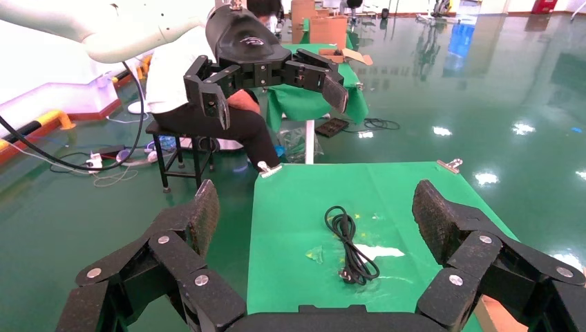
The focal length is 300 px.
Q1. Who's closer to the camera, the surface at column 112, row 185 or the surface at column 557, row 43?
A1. the surface at column 112, row 185

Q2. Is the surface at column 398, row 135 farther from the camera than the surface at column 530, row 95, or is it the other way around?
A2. the surface at column 530, row 95

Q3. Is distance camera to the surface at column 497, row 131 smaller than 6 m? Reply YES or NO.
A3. YES

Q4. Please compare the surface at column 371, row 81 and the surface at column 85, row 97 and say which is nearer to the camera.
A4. the surface at column 85, row 97

